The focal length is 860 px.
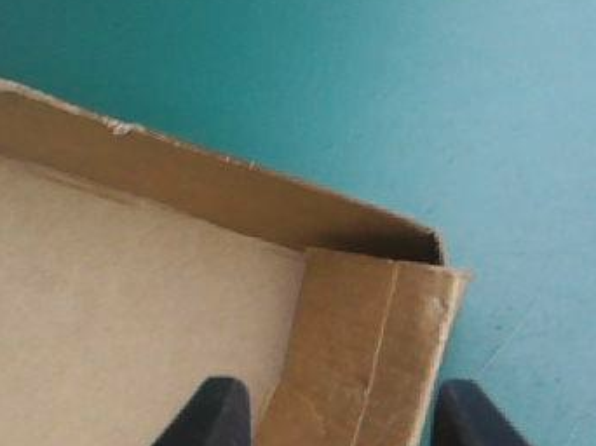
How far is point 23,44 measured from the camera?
408 millimetres

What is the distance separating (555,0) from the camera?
0.385 metres

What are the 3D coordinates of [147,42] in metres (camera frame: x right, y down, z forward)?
(-0.070, -0.084, 0.403)

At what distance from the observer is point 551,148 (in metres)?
0.371

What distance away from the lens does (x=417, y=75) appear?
38.6 cm

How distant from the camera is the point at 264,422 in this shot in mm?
336

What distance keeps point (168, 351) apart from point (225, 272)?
3.9 cm

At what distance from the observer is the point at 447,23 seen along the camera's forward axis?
1.278ft

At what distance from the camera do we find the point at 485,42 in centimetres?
38.5

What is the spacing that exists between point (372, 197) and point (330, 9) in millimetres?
92

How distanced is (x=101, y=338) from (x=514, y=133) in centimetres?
19.6

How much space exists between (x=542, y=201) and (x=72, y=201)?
0.658 feet

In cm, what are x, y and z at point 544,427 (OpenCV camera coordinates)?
(10.0, 8.3, 34.9)

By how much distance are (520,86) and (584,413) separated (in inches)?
5.63

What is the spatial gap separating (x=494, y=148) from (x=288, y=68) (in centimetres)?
10.0

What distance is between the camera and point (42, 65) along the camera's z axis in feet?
1.329

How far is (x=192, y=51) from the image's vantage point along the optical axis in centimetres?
40.0

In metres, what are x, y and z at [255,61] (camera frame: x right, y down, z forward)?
(-0.020, -0.074, 0.397)
